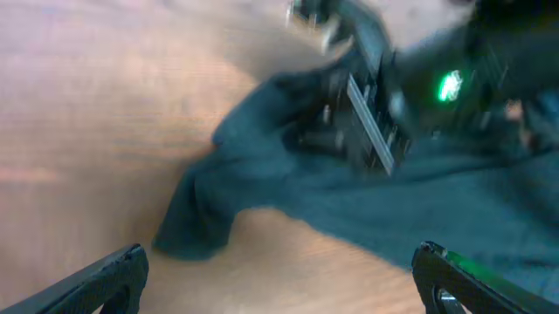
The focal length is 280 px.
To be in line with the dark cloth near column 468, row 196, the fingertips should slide 227 millimetres to the right.
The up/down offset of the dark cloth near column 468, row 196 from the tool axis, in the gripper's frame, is 121 millimetres down.
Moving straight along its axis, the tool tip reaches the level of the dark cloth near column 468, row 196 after 216 millimetres.
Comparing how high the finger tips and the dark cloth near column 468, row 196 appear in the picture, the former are lower.
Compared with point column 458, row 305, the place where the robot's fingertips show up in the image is higher.
